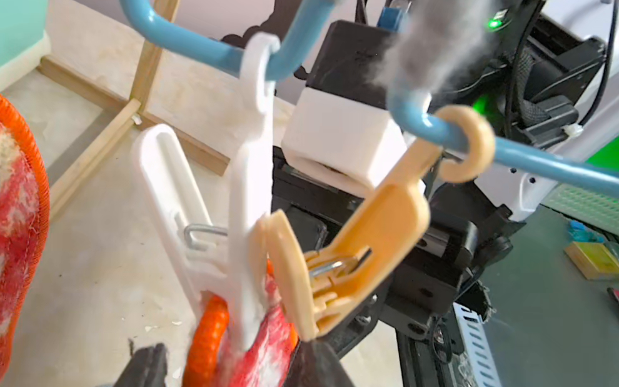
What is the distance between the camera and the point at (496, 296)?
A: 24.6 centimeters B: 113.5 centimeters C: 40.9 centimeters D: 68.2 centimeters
D
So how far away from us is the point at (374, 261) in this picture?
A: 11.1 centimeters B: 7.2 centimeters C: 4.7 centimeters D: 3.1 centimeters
A
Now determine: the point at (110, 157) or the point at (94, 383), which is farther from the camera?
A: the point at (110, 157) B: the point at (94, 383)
A
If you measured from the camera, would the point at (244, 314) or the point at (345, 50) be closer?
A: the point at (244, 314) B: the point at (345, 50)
A
